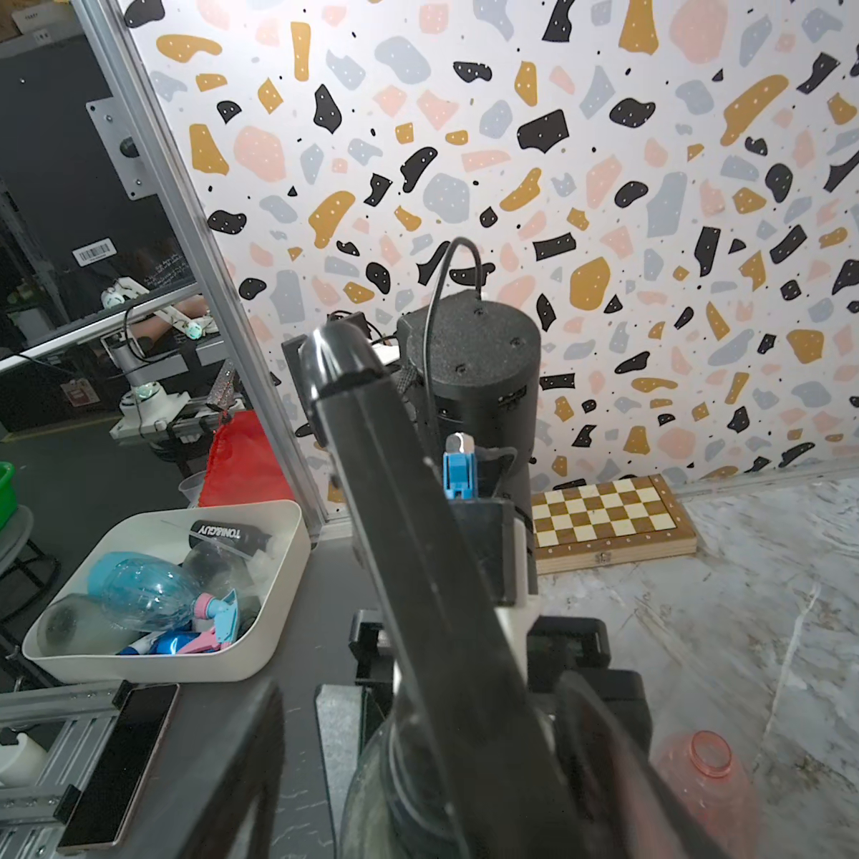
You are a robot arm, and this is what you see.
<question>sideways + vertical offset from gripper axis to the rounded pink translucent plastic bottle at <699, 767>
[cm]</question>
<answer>Shift 20.2 centimeters to the right and 27.6 centimeters down.</answer>
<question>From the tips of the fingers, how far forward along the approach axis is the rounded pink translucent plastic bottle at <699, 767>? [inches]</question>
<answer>5.9 inches or so.</answer>
